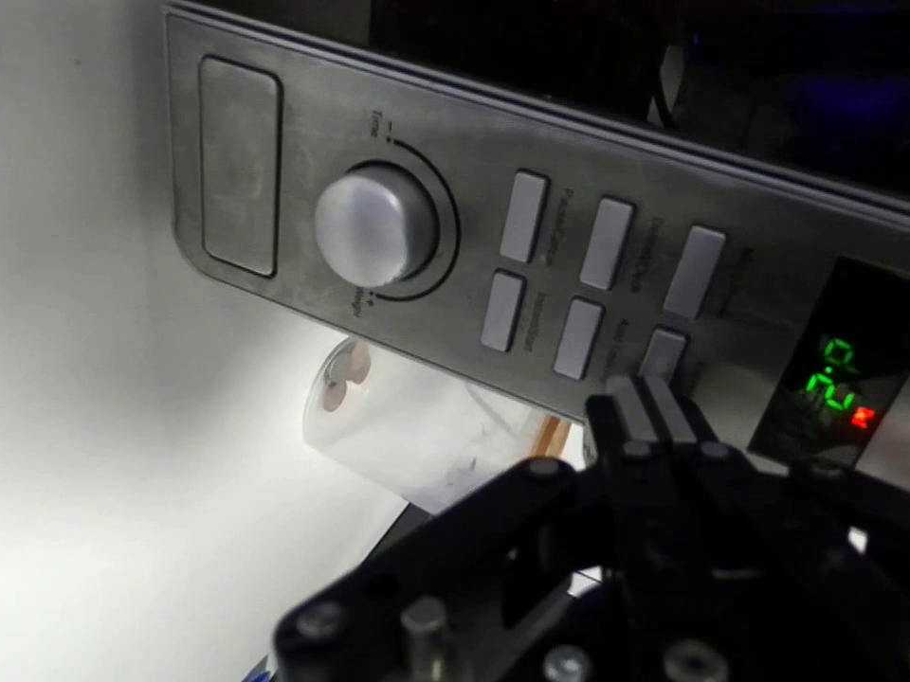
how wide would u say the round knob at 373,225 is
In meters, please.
0.034 m.
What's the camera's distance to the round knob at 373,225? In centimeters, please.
18.4 cm.
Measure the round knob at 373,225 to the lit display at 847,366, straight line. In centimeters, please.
12.3 cm.
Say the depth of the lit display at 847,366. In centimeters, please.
16.4 cm.
